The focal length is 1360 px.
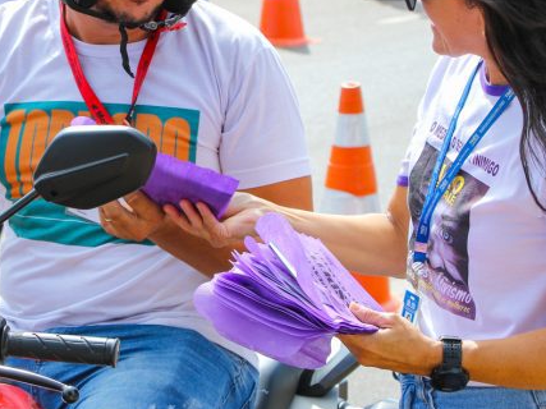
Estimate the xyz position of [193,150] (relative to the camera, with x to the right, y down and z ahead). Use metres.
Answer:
(-0.16, -0.11, 2.77)

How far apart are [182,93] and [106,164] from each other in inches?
34.2

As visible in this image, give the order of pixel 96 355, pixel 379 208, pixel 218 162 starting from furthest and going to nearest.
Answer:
pixel 379 208
pixel 218 162
pixel 96 355

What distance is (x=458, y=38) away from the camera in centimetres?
241

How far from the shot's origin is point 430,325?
8.55 ft

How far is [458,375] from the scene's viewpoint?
7.66 feet

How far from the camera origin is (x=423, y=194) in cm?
259

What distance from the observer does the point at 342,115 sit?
5390mm

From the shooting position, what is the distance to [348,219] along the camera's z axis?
288cm

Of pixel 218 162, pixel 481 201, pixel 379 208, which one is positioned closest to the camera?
pixel 481 201

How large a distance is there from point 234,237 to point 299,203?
35 centimetres

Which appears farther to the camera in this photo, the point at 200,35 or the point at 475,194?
the point at 200,35

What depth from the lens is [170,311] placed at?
108 inches

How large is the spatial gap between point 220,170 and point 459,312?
2.01 feet

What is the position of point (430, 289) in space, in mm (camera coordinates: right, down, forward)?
(292, 158, 2571)

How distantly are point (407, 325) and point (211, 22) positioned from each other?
2.91 feet

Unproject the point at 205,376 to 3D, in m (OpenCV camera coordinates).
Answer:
(-0.13, 0.33, 2.64)

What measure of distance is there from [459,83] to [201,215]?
0.55 meters

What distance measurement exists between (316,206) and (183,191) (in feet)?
12.2

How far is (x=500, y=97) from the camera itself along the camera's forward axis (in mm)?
2434

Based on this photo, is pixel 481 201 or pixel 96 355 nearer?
pixel 96 355

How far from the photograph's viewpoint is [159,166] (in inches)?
96.2

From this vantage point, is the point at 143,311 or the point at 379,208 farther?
the point at 379,208
